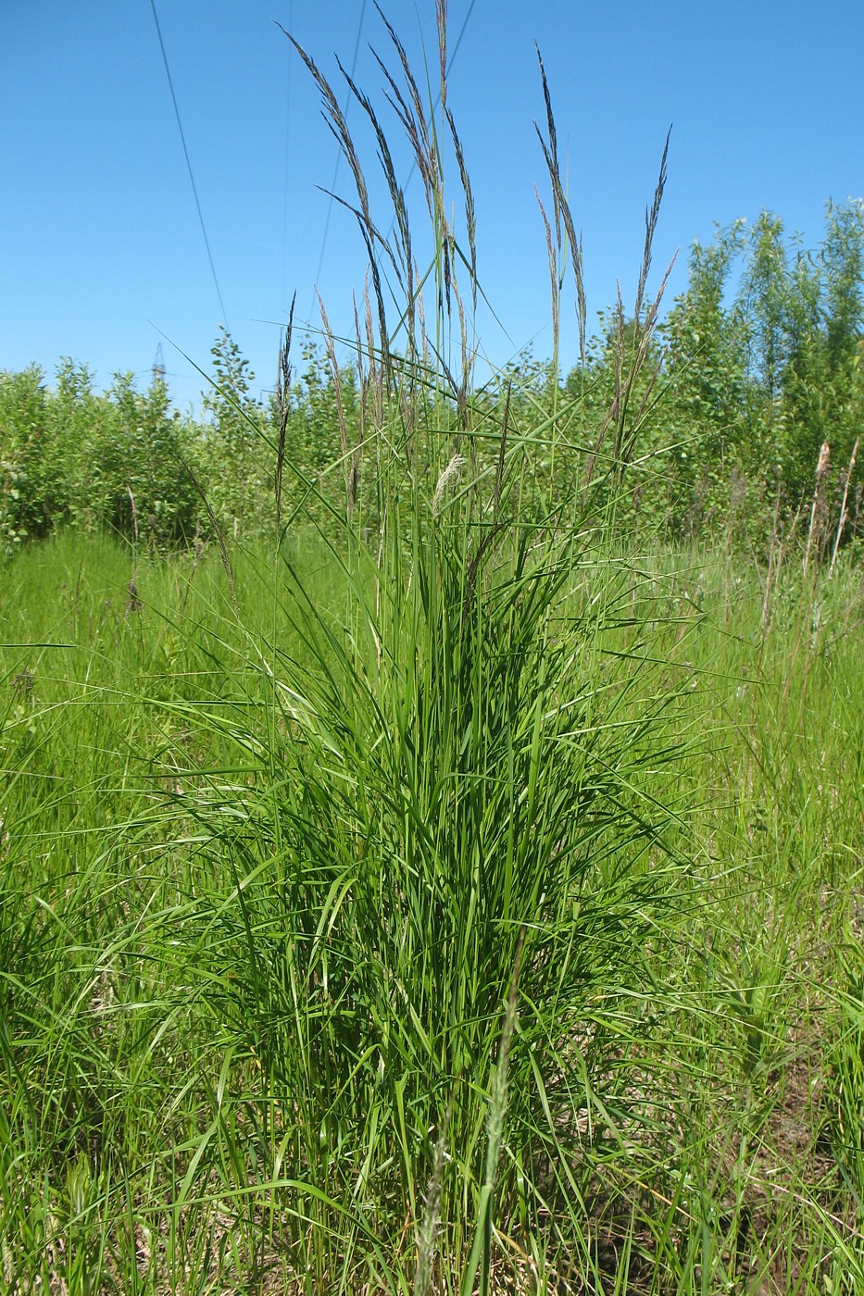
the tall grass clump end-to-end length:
135 cm
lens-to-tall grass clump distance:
124 cm
